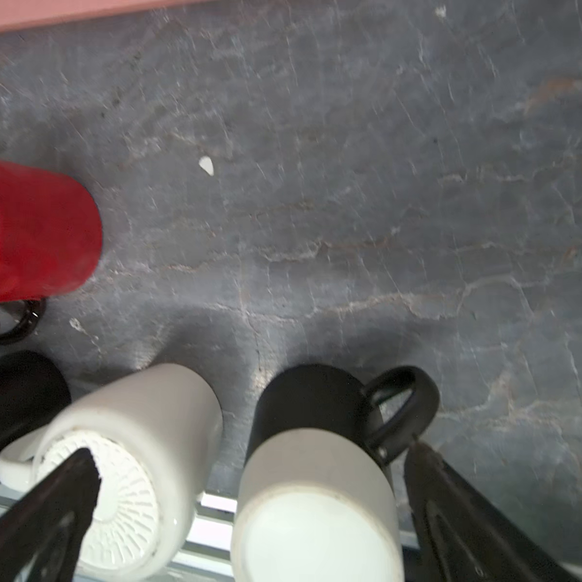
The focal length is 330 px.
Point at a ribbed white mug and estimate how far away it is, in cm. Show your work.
Position in the image: (155, 428)
Endpoints: (81, 398), (182, 545)
Size in pixels = sqrt((182 - 81)^2 + (545 - 398)^2) = 178 px
Physical size: about 8.8 cm
Distance = focal length * physical size / size in pixels = 330 * 8.8 / 178 = 16.3 cm
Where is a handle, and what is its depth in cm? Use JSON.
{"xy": [406, 412], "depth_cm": 15.8}
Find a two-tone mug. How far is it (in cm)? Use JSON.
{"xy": [315, 478], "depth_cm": 13.0}
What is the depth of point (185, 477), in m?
0.170
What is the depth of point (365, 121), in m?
0.206
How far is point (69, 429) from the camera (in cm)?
16.8
